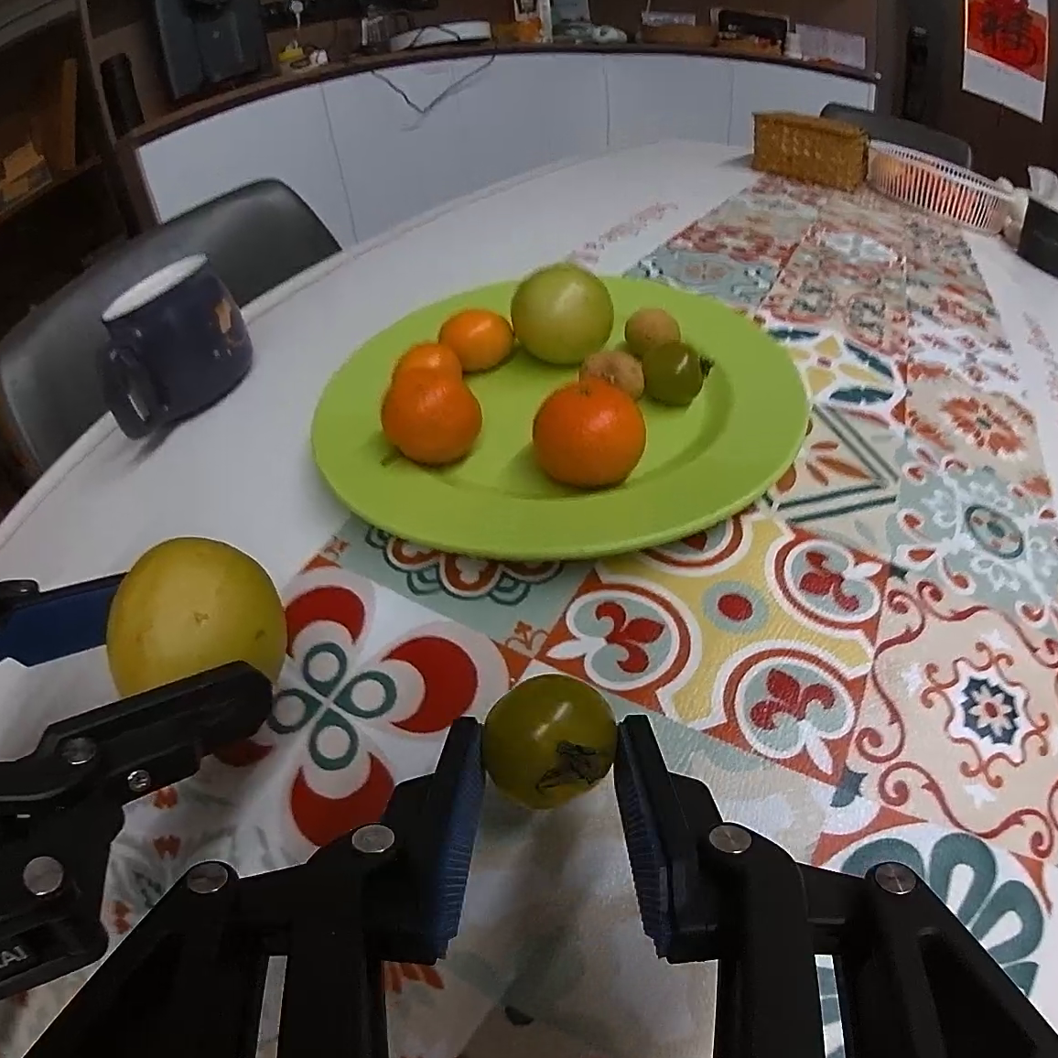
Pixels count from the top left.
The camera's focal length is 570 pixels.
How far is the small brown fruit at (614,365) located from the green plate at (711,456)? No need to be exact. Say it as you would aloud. six centimetres
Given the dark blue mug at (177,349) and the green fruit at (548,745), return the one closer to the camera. the green fruit
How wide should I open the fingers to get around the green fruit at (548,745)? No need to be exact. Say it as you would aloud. three centimetres
